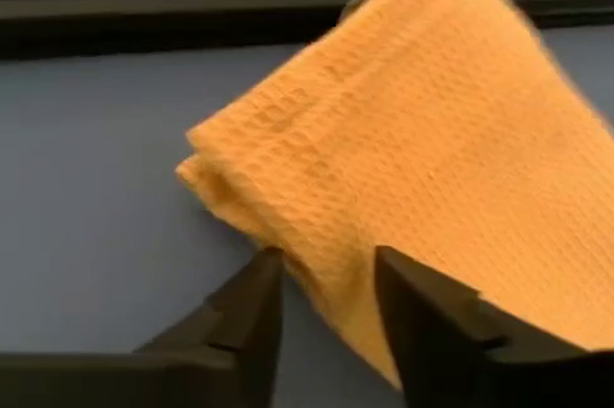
### Hey, is the soft orange-yellow towel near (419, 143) within 1 inch of your fingertips right now? Reply YES or NO.
NO

